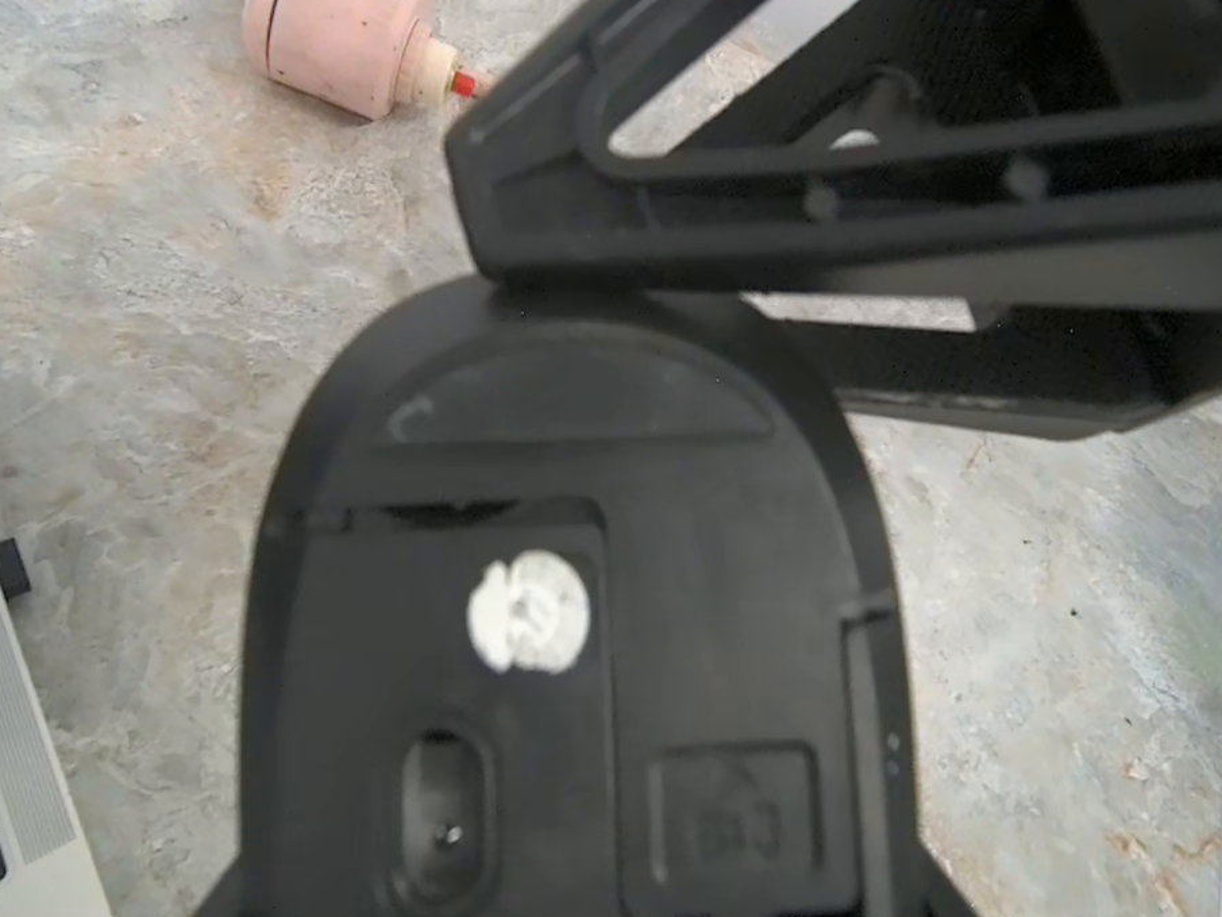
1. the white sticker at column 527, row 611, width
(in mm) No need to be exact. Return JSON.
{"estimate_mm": 10}
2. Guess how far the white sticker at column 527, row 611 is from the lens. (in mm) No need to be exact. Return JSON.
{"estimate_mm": 75}
